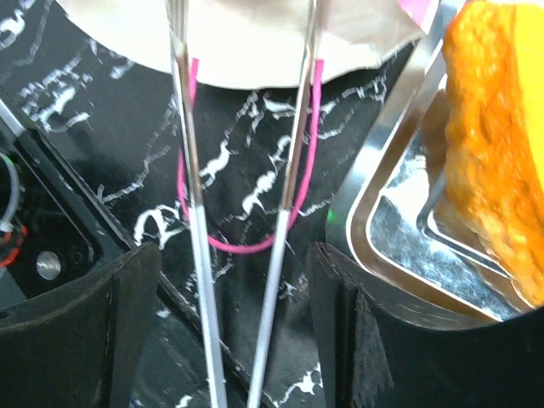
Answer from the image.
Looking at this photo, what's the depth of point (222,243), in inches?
9.0 in.

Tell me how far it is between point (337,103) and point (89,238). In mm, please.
189 mm.

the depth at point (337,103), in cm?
21.5 cm.

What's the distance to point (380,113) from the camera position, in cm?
19.8 cm.

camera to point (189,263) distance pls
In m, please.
0.233 m.

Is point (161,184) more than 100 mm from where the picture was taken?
Yes.

